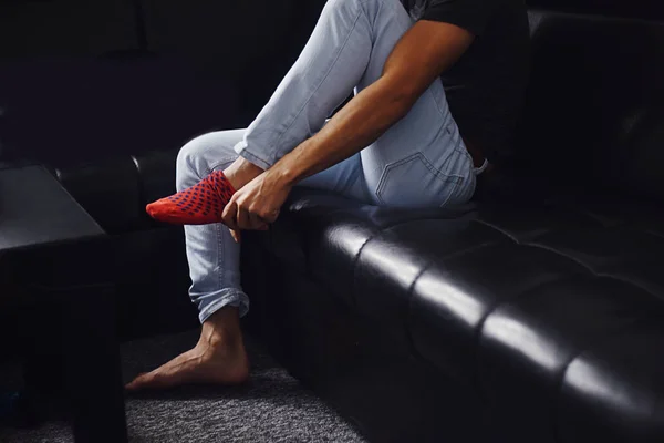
Of the spot at x=441, y=285 and the red sock at pixel x=195, y=203, which has the smaller depth?
spot at x=441, y=285
For this image, determine the depth of the spot at x=288, y=318. [cm]
295
What distance separates the spot at x=135, y=106 from the camera? [cm]
334
Work out how far the spot at x=383, y=193 is from the camera's viewpoint. [cm]
272
